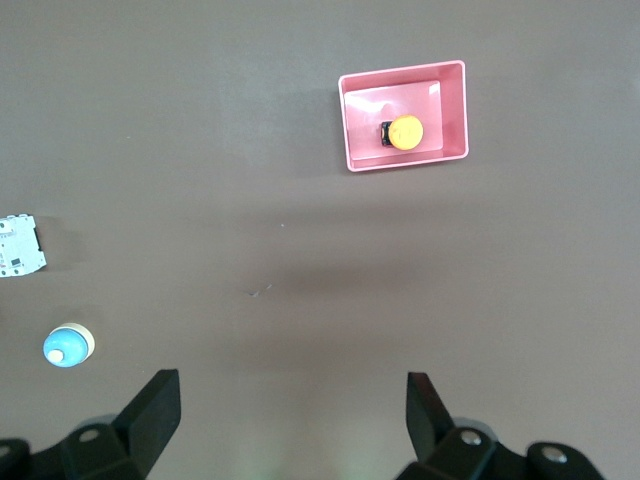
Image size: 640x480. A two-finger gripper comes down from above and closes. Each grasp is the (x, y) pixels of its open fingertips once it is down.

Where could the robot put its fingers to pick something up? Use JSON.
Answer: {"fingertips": [[396, 108], [404, 158]]}

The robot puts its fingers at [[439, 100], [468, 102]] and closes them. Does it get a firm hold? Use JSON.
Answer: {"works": true}

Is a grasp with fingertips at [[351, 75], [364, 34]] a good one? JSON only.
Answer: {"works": false, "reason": "finger_hits_object"}

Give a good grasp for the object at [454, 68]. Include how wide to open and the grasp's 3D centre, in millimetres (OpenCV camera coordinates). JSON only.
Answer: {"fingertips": [[395, 63], [396, 87]], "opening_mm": 28, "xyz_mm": [89, -202, 469]}

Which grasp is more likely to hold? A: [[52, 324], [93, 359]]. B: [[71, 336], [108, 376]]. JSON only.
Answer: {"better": "A", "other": "finger_hits_object"}

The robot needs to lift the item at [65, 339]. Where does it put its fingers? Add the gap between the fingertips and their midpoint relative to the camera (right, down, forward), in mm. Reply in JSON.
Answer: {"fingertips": [[54, 321], [93, 360]], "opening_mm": 81, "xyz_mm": [-372, 149, 574]}

